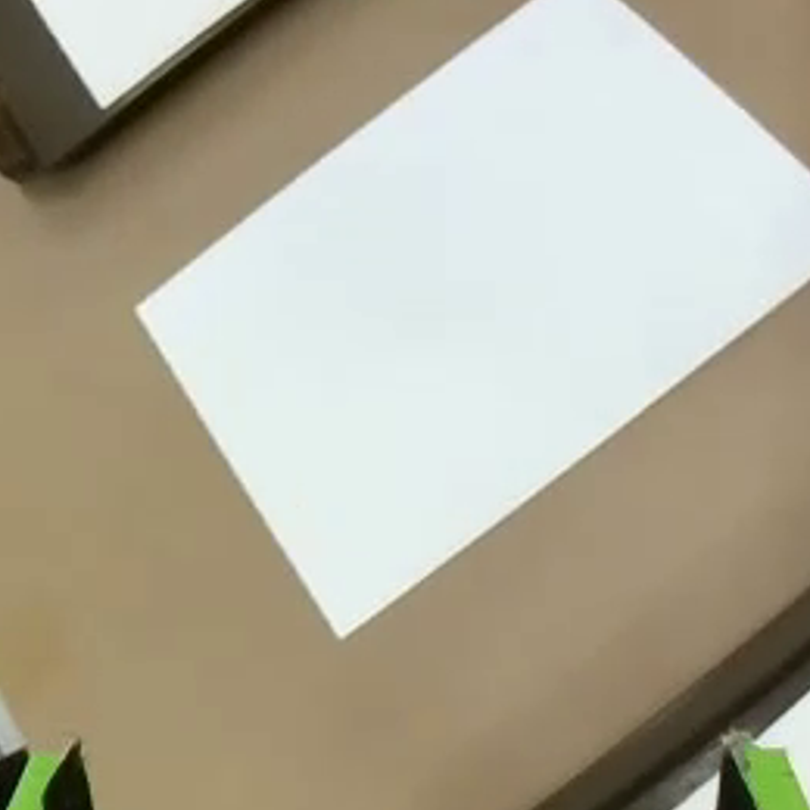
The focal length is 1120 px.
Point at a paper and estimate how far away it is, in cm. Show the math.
Position in the image: (481, 285)
Edges: (239, 474), (723, 98)
Span in the image = sqrt((723 - 239)^2 + (474 - 98)^2) = 613 px
Real span: about 29.3 cm
Depth = focal length * real span / span in the image = 1120 * 29.3 / 613 = 53.5 cm
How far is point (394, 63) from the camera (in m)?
0.571
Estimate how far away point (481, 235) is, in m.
0.524
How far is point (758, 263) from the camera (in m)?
0.477
